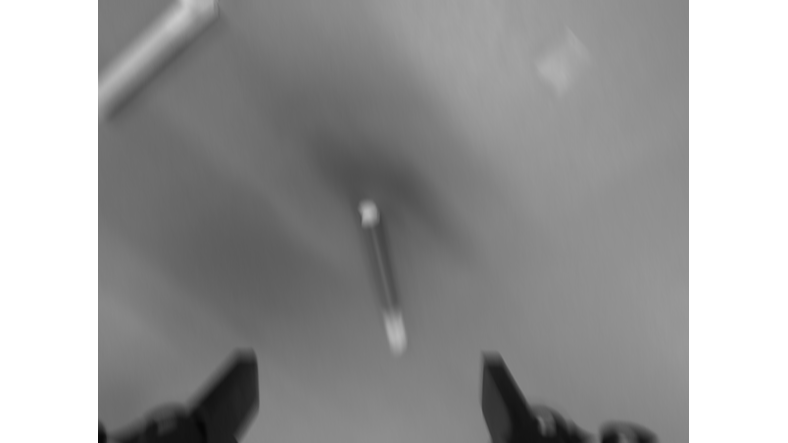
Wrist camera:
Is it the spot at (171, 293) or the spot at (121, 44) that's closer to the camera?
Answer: The spot at (121, 44)
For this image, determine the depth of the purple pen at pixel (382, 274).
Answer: 30 cm
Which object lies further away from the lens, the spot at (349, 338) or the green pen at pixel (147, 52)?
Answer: The spot at (349, 338)
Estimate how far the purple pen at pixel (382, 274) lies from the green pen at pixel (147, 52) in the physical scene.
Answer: 22 cm
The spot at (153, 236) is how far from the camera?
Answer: 30 cm
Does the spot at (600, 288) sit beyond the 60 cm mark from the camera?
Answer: No
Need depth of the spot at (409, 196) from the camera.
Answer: 28 cm
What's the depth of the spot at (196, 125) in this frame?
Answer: 27 cm
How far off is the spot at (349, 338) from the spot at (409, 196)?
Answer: 14 cm
